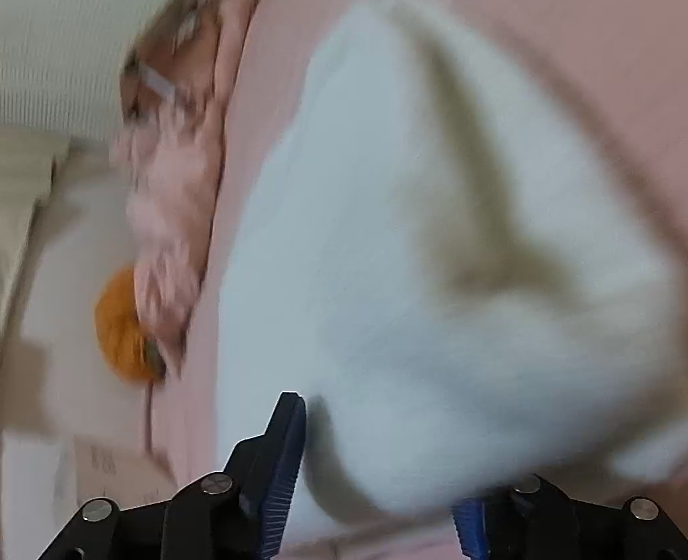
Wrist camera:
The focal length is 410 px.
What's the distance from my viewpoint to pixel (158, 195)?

74 cm

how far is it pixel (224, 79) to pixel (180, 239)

53 cm

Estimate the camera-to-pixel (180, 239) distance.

71 cm

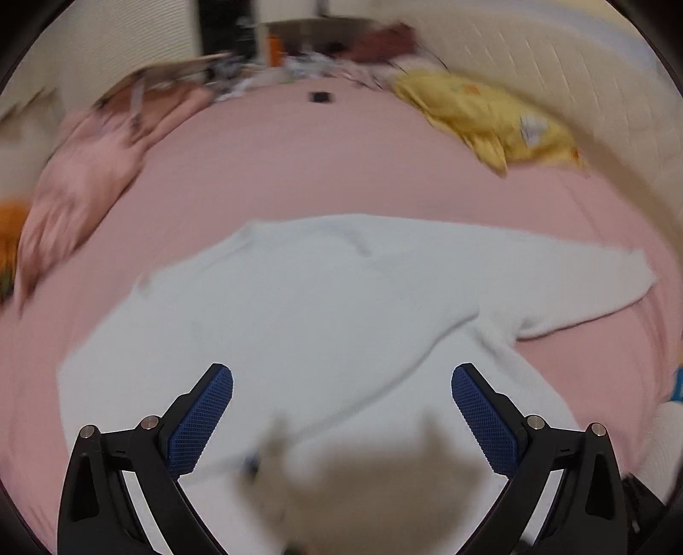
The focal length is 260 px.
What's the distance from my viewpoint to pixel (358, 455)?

16 cm

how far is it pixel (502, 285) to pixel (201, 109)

122 cm

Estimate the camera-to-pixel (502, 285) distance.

23 cm

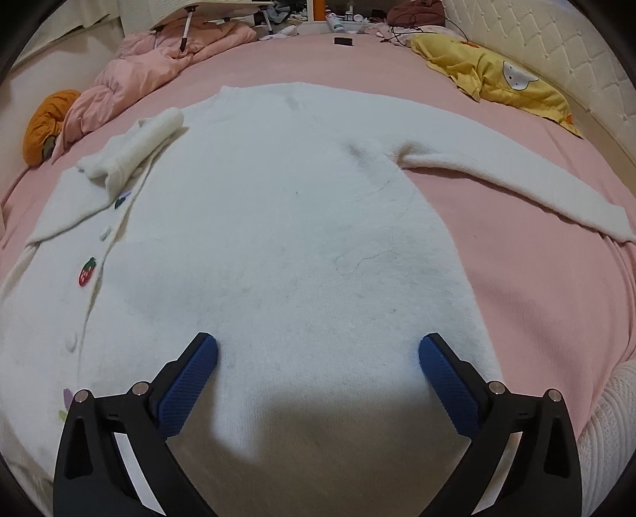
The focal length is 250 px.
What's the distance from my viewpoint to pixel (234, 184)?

17 cm

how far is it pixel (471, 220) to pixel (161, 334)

21 cm

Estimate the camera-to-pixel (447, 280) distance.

11 cm

